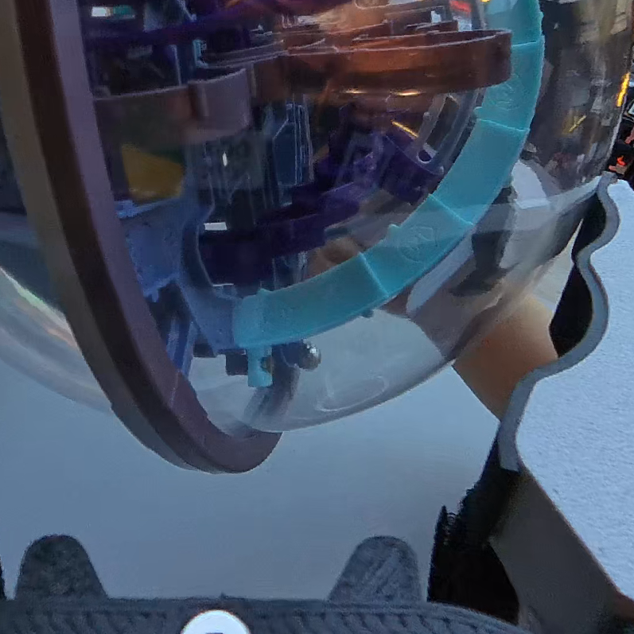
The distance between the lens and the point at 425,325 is 10.5 cm.
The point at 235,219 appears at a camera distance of 8.5 cm.
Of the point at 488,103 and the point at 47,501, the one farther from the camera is the point at 47,501.
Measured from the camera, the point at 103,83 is 7.3 cm away.
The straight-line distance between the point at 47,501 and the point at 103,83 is 26.3 cm.
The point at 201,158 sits 8.0 cm from the camera.
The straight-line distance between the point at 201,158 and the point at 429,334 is 4.8 cm.
